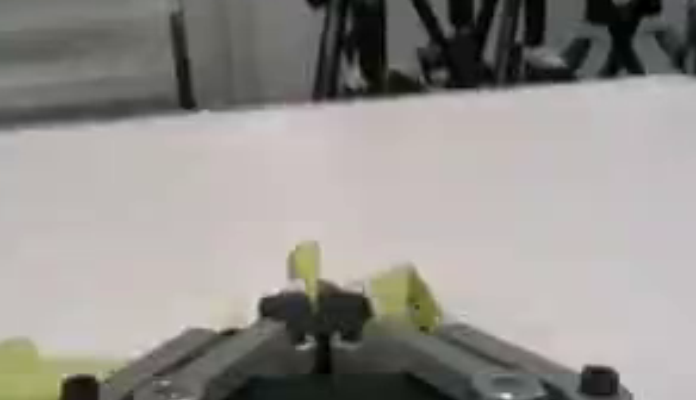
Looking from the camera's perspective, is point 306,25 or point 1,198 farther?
point 306,25

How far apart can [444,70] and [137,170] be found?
73.2 cm

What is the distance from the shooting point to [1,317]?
1.210 feet

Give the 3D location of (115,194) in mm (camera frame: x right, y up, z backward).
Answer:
(-151, 4, -504)

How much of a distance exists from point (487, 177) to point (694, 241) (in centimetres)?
12.9

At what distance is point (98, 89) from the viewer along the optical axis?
1038 mm

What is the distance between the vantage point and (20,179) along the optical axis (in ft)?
1.774

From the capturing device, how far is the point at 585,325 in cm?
33.7

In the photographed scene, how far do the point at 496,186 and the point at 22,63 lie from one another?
0.916 meters

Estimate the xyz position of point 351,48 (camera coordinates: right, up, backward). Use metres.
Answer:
(0.003, 0.225, -1.163)

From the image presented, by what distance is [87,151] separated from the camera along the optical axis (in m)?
0.584

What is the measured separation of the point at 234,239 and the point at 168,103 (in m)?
0.647

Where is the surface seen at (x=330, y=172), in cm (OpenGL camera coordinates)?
(-1.3, 1.8, -50.8)

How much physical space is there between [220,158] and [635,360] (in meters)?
0.319

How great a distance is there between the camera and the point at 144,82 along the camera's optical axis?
1030 mm

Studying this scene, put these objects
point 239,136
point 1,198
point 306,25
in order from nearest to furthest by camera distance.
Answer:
point 1,198 → point 239,136 → point 306,25

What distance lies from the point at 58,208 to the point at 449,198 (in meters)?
0.241

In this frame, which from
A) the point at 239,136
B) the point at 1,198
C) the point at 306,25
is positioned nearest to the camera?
the point at 1,198

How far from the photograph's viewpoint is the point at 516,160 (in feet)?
1.668

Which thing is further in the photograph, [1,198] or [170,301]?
[1,198]

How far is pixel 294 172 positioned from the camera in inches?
20.19

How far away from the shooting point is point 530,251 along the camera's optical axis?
39.8cm

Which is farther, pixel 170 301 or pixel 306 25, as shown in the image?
pixel 306 25
